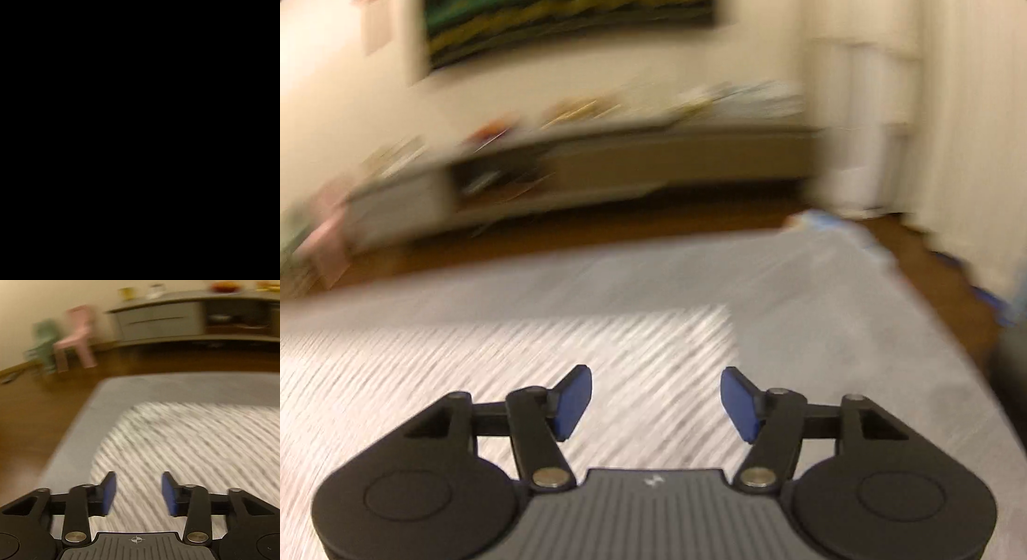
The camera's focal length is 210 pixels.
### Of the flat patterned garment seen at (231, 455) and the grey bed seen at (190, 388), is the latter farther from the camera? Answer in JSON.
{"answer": true}

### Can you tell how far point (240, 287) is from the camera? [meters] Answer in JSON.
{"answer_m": 1.25}

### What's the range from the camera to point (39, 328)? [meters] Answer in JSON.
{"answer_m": 1.85}

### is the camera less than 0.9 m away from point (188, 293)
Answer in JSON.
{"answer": false}

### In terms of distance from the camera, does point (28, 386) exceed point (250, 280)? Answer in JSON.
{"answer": true}

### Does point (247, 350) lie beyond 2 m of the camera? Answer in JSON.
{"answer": false}

